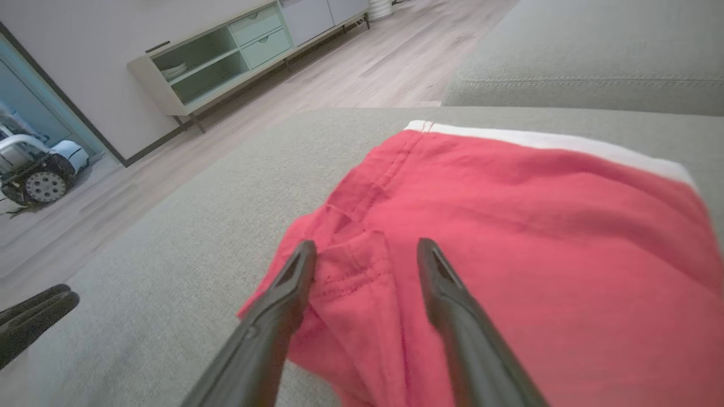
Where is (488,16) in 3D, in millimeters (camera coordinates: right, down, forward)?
(865, -1437, 1859)

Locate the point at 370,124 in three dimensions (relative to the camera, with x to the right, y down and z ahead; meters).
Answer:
(0.010, -0.119, 0.326)

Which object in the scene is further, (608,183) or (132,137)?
(132,137)

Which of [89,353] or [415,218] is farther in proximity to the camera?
[89,353]

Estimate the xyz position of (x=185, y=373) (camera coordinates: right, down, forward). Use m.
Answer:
(-0.105, 0.088, 0.163)

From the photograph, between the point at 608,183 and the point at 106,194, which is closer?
the point at 608,183

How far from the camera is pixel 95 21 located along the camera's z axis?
144.8 centimetres

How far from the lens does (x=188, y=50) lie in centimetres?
172.2

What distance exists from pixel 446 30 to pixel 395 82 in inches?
32.71

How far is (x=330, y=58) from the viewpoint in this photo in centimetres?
224.4

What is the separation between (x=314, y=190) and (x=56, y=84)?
2.13 meters

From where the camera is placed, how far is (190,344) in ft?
0.58

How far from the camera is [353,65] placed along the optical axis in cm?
191.1

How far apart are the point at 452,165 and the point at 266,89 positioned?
2.40 m

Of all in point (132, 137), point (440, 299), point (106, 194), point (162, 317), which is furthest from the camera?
point (132, 137)

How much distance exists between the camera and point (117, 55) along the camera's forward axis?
1.57m

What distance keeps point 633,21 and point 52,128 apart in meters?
3.32

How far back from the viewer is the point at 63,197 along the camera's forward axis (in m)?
1.86

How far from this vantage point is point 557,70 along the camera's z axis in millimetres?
360

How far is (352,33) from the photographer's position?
2783 mm

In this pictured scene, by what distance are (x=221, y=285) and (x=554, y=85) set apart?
0.45 metres

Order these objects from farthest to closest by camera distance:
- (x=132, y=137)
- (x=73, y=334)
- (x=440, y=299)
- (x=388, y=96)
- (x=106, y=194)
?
(x=132, y=137) → (x=106, y=194) → (x=388, y=96) → (x=73, y=334) → (x=440, y=299)

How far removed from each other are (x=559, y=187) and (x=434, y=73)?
4.978 ft
